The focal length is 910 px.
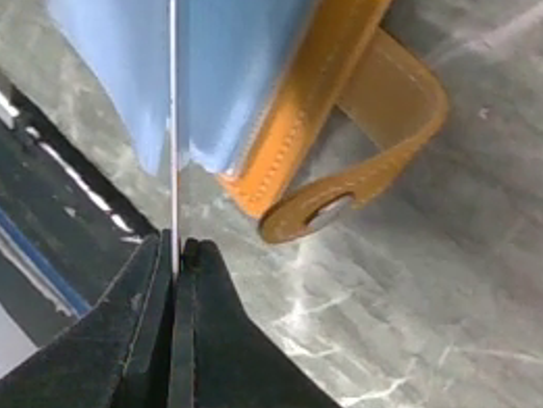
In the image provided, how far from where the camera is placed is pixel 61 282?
323 millimetres

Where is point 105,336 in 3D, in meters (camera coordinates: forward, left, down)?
(0.098, 0.018, 0.014)

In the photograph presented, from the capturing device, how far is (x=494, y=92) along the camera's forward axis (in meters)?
0.156

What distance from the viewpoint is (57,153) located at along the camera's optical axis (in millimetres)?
282

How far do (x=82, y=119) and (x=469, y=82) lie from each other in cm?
13.6

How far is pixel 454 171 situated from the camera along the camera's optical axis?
0.561 feet

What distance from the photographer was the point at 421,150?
0.172m

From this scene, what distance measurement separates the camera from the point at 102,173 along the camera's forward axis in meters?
0.271

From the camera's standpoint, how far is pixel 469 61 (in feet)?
0.513

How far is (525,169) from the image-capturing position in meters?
0.160

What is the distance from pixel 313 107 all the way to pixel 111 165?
0.106 m

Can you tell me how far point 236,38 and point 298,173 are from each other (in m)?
0.039

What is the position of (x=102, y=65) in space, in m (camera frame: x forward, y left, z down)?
(0.206, 0.039, -0.032)

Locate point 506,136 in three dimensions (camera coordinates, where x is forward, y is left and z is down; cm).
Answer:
(15.9, -4.0, -1.2)

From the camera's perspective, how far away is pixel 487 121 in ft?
0.526
